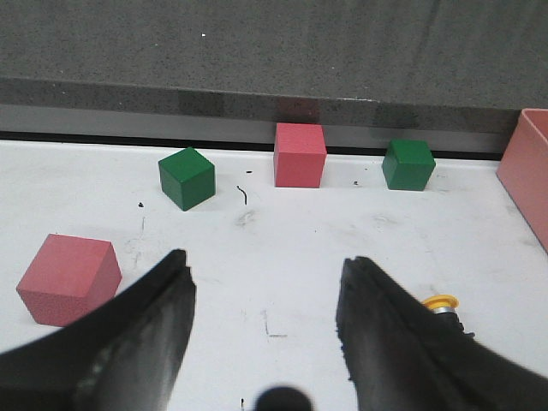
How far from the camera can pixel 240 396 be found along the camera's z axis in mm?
359

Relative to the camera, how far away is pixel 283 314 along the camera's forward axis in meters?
0.42

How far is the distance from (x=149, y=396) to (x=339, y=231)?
1.413ft

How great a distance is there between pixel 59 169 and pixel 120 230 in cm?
13.8

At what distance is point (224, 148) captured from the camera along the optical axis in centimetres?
59.8

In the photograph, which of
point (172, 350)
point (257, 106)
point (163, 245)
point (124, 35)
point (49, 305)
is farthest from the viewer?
point (124, 35)

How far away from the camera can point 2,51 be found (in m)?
0.55

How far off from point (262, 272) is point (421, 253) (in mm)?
188

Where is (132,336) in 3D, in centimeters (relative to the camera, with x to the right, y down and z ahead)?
(-2.5, 2.6, 7.4)

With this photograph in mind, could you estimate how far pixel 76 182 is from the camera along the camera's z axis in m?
0.52

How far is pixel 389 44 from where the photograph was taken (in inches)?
26.17

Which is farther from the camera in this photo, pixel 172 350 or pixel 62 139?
pixel 62 139

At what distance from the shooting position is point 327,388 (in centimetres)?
37.0

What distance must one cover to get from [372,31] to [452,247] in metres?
0.38

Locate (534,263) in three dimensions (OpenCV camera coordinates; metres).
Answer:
(0.304, 0.090, 0.495)

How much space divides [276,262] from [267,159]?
0.17m

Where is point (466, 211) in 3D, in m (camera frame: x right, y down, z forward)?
(0.248, 0.033, 0.547)

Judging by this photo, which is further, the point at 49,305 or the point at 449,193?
the point at 449,193

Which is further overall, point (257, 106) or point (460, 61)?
point (460, 61)

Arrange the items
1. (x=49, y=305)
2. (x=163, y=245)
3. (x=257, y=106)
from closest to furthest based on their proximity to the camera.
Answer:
(x=49, y=305)
(x=163, y=245)
(x=257, y=106)

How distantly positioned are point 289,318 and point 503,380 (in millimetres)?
365

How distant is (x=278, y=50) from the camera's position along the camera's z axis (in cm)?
62.0

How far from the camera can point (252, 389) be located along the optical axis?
1.194ft
